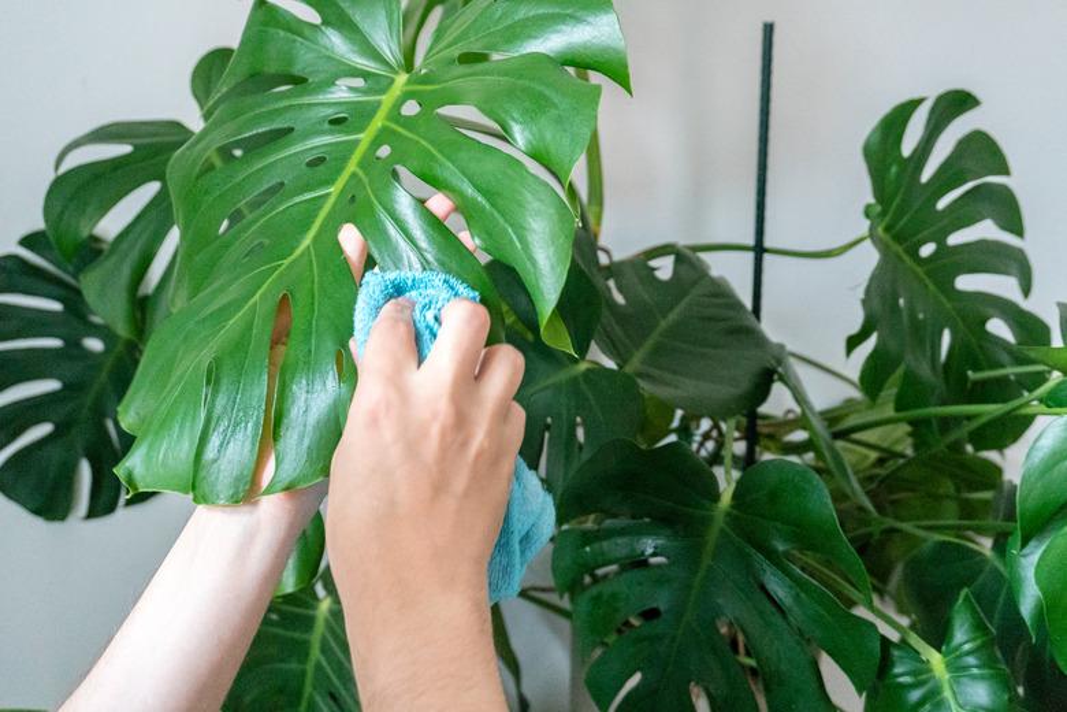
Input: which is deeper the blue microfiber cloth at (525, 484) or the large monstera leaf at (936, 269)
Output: The large monstera leaf
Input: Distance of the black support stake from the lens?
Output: 122 cm
